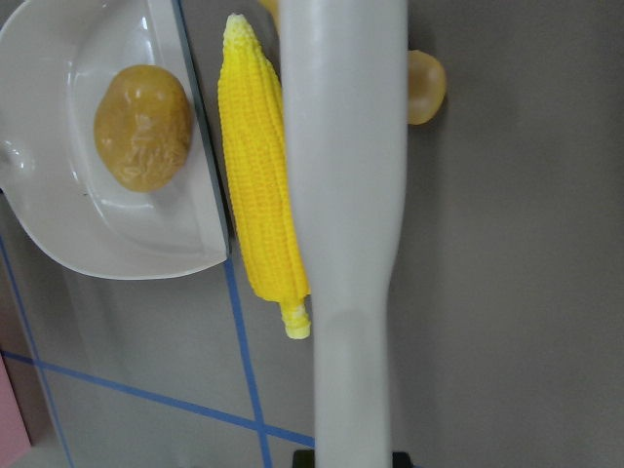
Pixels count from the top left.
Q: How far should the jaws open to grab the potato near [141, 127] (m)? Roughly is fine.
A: 0.07 meters
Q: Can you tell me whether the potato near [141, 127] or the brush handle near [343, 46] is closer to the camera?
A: The brush handle
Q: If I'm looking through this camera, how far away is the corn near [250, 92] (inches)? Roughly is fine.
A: 10 inches
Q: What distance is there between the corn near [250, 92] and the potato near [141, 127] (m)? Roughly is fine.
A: 0.08 meters
